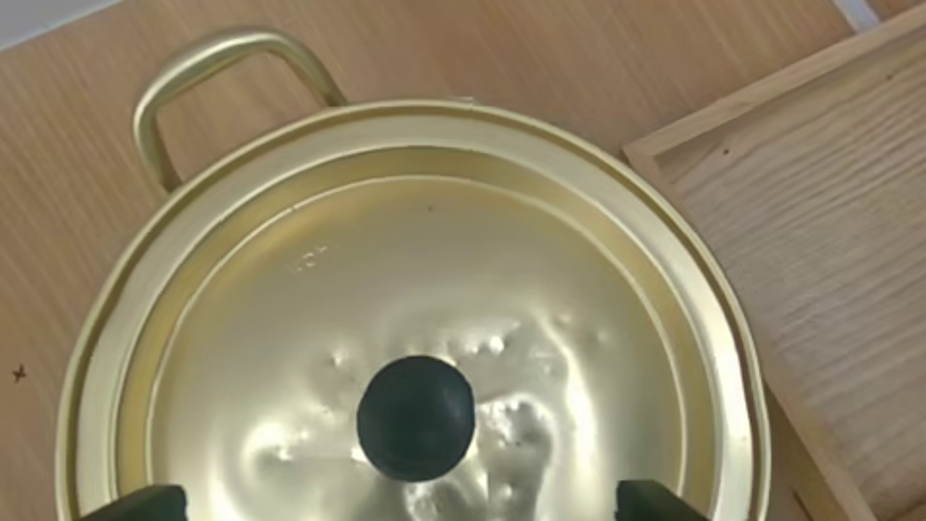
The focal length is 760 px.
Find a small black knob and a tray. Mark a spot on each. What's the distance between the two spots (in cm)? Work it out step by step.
Small black knob: at (415, 413), depth ≈ 15.6 cm
Tray: at (884, 194), depth ≈ 27.5 cm
Difference across the image ≈ 17.4 cm
Depth difference = 27.5 - 15.6 = 11.9 cm
Distance = √(difference across the image² + depth difference²) = √(17.4² + 11.9²) = 21.1 cm
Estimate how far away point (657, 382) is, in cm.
19.1
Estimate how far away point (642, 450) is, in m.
0.186
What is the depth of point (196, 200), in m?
0.192
